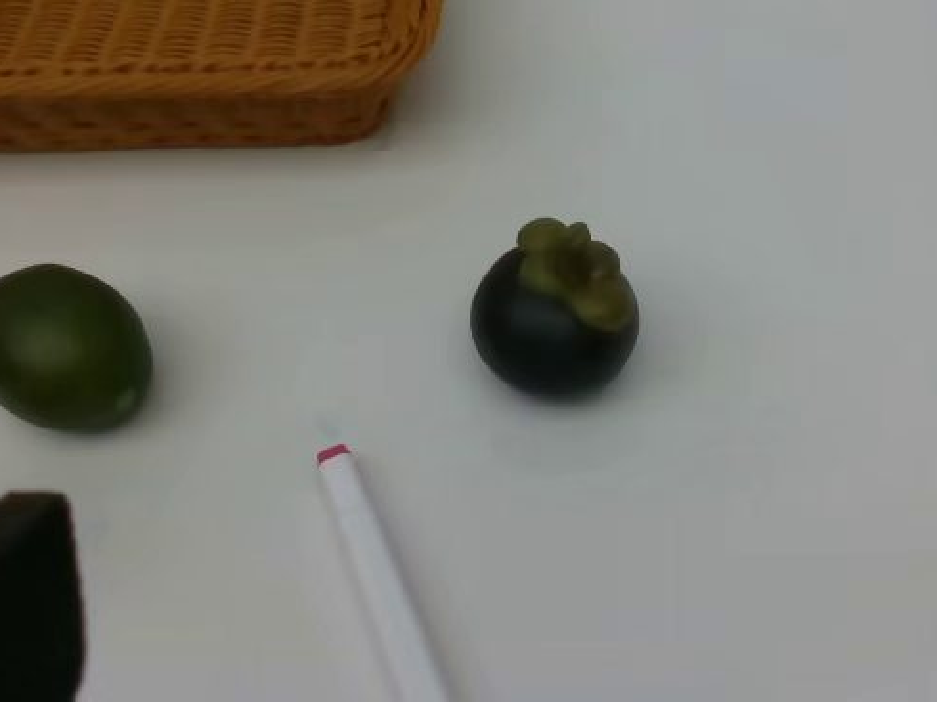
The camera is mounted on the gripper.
If you trim the photo inward from its right edge, which gets cut off first, the lime or the mangosteen?

The mangosteen

Would it be false to say the lime is to the right of the mangosteen from the camera's view?

Yes

